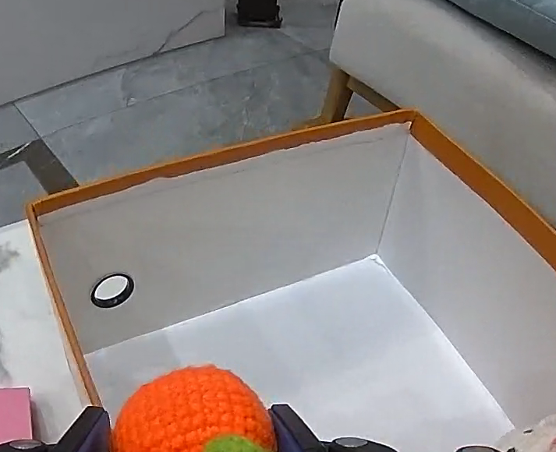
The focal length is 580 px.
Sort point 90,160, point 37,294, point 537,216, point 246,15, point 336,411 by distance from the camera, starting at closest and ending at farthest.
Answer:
point 537,216 < point 336,411 < point 37,294 < point 90,160 < point 246,15

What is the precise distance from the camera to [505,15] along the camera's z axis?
1.962 ft

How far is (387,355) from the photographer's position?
31.0 cm

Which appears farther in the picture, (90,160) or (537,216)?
(90,160)

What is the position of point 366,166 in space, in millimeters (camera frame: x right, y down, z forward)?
(49, -33, 313)

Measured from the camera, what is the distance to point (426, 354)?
313 mm

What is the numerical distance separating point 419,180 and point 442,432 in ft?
0.45

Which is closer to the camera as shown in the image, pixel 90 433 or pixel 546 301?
pixel 90 433

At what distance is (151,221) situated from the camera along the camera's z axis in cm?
26.0

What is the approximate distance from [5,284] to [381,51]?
61.8 cm

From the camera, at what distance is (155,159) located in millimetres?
1071

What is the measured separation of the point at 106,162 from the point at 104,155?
0.02 meters

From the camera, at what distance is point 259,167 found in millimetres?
274

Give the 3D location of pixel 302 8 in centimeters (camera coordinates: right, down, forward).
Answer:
(9.0, -66.4, 169.6)

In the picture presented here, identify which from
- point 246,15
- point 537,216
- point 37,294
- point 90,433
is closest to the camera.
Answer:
point 90,433

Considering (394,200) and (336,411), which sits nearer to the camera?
(336,411)

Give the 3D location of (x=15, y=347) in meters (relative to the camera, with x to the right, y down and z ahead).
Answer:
(-0.143, 0.065, 0.289)

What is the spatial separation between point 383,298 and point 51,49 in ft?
3.62

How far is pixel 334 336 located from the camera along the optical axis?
316 mm

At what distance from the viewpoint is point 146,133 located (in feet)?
3.71

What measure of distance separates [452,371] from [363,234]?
0.10 m

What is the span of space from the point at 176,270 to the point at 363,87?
651 millimetres

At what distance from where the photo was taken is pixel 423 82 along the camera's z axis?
2.394 ft
